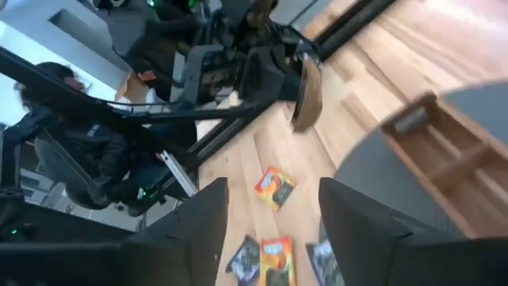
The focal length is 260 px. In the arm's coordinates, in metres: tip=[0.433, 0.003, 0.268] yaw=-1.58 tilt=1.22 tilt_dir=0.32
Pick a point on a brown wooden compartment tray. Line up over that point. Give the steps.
Brown wooden compartment tray: at (470, 171)
Going straight down, the gripper lands: below the image
Offset right in the image ≈ 0.081 m
Offset up in the image ≈ 0.108 m
Image right, in the arm's axes = (cos(yaw), sin(yaw)) = (cos(-1.58), sin(-1.58)) = (-0.009, -1.000)
Image up, in the arm's axes = (-sin(yaw), cos(yaw)) = (1.000, -0.009)
Move = offset right * image right + offset up * image up = 0.081 * (-0.009, -1.000) + 0.108 * (1.000, -0.009) = (0.107, -0.082) m
Target = tip + move = (0.433, 0.003) + (0.107, -0.082) = (0.540, -0.079) m
Distance to move = sqrt(0.107^2 + (-0.082)^2) = 0.135 m
Already lined up (within 0.02 m)? 0.135 >= 0.02, so no
